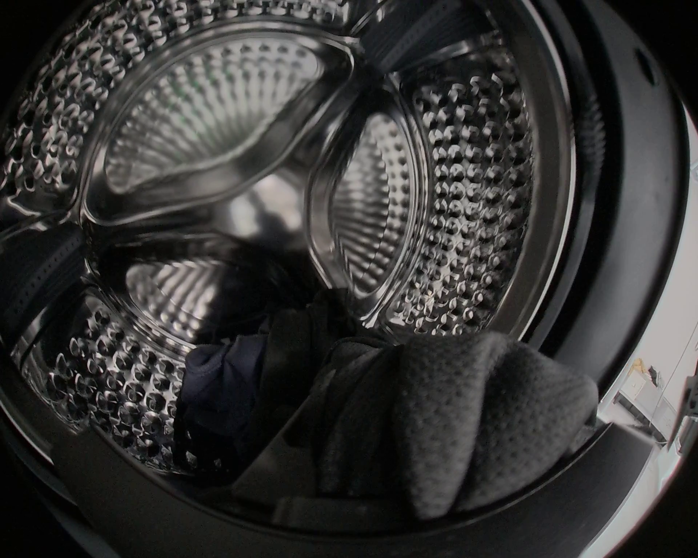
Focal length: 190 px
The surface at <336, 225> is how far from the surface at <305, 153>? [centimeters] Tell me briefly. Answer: About 9.6 cm.
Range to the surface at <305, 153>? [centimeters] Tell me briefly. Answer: Roughly 17.9 cm.
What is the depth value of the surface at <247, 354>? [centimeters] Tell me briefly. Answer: Roughly 11.5 cm from the viewpoint.
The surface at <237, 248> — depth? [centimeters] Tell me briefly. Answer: 20.0 cm, roughly.
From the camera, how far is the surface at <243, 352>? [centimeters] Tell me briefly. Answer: Roughly 11.7 cm from the viewpoint.
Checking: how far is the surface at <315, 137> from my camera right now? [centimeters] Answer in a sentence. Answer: Its depth is about 17.7 cm.
